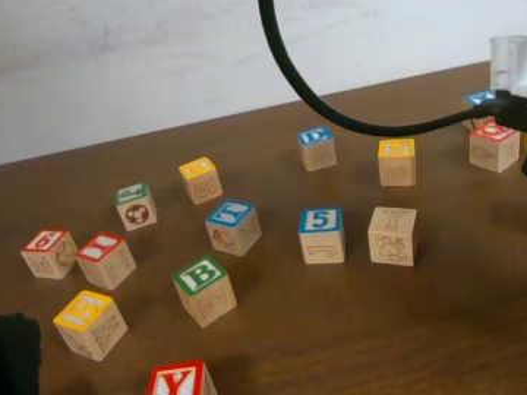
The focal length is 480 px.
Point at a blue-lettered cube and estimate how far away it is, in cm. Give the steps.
Pixel: (321, 220)
Edge pixels: (321, 208), (321, 262)
Size in the image = 262 - 208 = 54 px
Real size ≈ 4.0 cm
Distance = focal length · real size / size in the image = 480 · 4.0 / 54 = 35.6 cm
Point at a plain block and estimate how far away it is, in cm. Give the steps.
Pixel: (393, 245)
Edge pixels: (391, 263), (392, 208)
Size in the image = √((392 - 391)² + (263 - 208)²) = 55 px
Real size ≈ 3.9 cm
Distance = focal length · real size / size in the image = 480 · 3.9 / 55 = 34.0 cm
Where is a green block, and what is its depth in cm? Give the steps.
Pixel: (204, 271)
Edge pixels: (180, 287), (217, 264)
Size in the image = √((217 - 180)² + (287 - 264)²) = 44 px
Real size ≈ 2.9 cm
Distance = focal length · real size / size in the image = 480 · 2.9 / 44 = 31.6 cm
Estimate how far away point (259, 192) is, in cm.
45.4
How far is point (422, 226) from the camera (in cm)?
36.9
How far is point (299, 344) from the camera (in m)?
0.30
